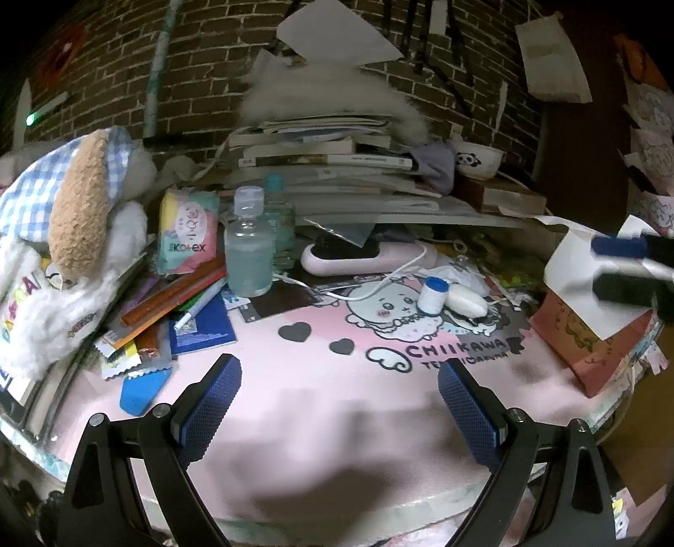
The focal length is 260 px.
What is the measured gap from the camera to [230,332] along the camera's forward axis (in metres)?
0.206

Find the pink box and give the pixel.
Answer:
(590, 337)

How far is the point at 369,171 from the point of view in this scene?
0.342 meters

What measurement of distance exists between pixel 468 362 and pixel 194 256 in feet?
0.961

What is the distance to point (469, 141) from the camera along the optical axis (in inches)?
23.28

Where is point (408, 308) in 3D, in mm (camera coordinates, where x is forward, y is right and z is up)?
(274, 78, -23)

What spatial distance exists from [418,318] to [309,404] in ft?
0.494

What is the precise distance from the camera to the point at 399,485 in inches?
4.55

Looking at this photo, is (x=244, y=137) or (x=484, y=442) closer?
(x=484, y=442)

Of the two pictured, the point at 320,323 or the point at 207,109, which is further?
the point at 207,109

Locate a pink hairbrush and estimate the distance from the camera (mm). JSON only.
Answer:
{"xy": [364, 260], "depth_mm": 302}

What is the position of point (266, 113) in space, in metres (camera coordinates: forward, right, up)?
(0.343, -0.115, 0.283)

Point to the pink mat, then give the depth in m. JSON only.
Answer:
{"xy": [337, 400], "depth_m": 0.167}

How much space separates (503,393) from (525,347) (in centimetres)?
9.1

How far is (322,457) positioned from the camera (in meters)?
0.129

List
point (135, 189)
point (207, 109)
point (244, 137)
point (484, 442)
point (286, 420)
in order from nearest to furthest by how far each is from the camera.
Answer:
point (484, 442) → point (286, 420) → point (135, 189) → point (244, 137) → point (207, 109)

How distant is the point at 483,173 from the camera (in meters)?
0.358

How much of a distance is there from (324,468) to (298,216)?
0.267m

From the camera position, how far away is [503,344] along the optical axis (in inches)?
9.24

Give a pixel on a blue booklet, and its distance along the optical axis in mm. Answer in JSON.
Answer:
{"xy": [204, 328], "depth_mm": 202}

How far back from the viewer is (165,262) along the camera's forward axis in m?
0.225

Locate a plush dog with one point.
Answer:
(72, 219)

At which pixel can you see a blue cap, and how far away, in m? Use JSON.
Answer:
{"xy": [437, 282], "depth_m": 0.261}
